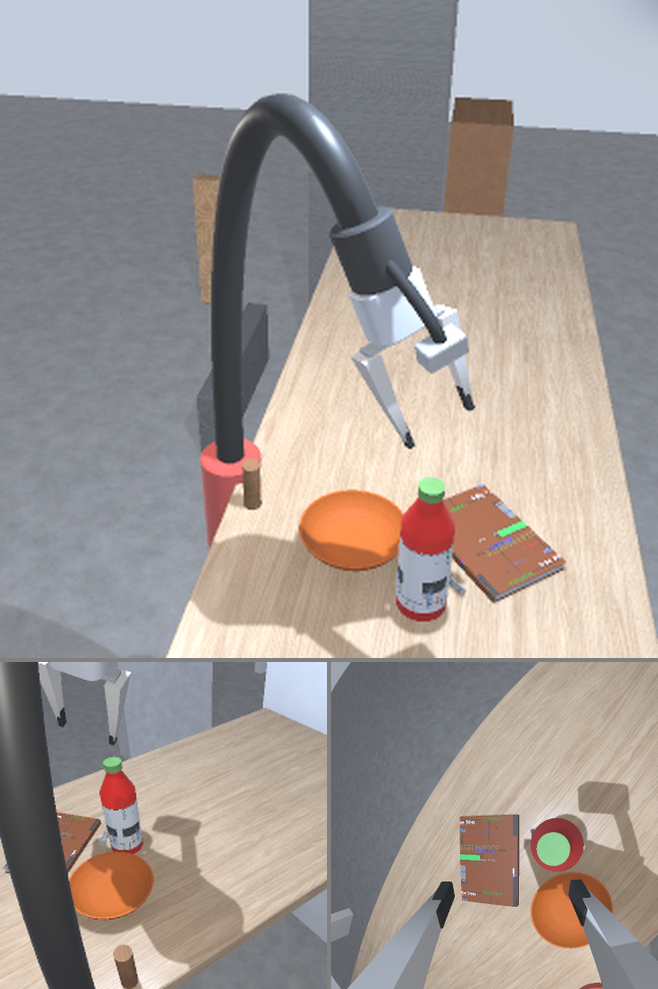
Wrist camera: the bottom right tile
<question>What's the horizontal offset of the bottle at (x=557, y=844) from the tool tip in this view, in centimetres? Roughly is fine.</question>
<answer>right: 4 centimetres</answer>
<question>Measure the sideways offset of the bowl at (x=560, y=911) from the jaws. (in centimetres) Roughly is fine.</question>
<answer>right: 9 centimetres</answer>
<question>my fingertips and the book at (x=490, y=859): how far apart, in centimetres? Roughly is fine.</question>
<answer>approximately 26 centimetres</answer>
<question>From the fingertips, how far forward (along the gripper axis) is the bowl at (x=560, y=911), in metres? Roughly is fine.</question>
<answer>approximately 0.18 metres</answer>
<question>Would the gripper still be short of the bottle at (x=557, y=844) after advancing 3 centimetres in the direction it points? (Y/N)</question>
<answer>Y</answer>
